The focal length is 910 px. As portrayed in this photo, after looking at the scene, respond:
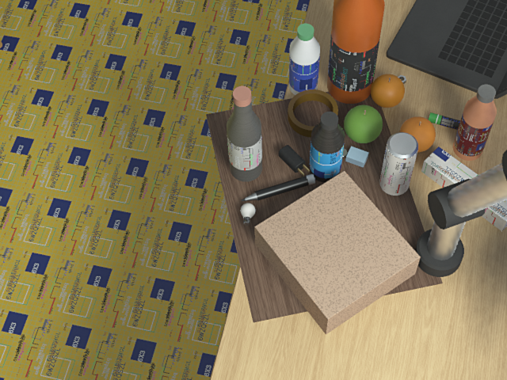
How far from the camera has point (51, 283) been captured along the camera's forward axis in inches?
96.72

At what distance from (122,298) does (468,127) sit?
3.875 ft

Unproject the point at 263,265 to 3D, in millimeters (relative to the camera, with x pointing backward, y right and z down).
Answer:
(-1574, 17, 131)

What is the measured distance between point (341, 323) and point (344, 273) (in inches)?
3.47

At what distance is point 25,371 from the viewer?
233.4 centimetres

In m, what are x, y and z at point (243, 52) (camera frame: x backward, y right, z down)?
(-2.841, -0.031, -0.430)

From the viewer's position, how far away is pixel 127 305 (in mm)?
2421

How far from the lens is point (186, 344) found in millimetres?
2361

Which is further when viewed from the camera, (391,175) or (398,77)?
(398,77)

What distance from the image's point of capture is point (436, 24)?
1.820 metres

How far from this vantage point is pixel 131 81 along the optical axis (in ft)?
9.168

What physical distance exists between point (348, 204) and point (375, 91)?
0.265 metres

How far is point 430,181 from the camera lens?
1.652 metres

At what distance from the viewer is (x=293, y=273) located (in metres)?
1.491

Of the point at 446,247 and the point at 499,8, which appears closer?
the point at 446,247

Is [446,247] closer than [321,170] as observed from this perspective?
Yes

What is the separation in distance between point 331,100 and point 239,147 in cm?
25.1
